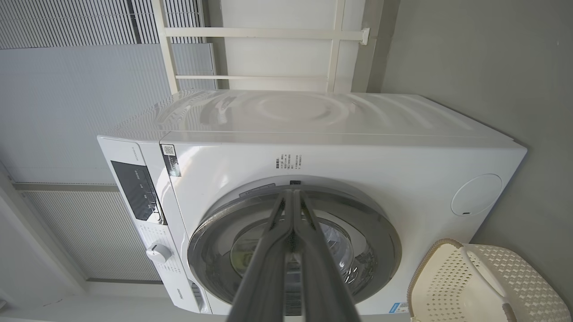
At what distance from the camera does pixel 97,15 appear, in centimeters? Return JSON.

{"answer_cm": 90.7}

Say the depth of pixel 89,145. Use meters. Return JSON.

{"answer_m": 1.204}

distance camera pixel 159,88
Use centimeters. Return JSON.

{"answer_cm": 106.7}

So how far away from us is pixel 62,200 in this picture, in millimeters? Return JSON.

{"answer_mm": 1407}

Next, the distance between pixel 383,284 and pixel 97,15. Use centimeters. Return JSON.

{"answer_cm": 144.3}

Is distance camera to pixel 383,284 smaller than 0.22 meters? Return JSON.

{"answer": false}

